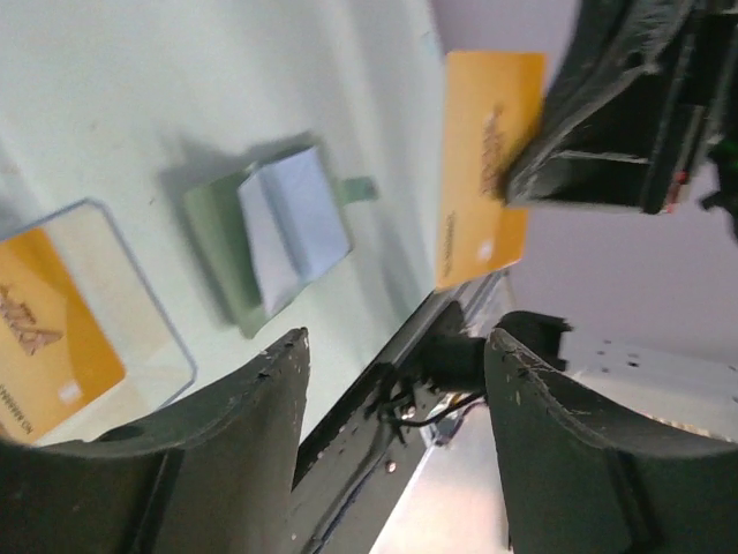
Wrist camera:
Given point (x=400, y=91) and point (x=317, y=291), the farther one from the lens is point (x=400, y=91).
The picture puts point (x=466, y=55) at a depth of 15.9 cm.
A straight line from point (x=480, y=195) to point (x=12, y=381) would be 21.5 cm long.
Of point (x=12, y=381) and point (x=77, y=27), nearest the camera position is point (x=12, y=381).
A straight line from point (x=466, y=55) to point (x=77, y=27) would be 22.5 cm long.
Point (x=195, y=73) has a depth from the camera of 33.3 cm.
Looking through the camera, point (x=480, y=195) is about 18.3 cm away.
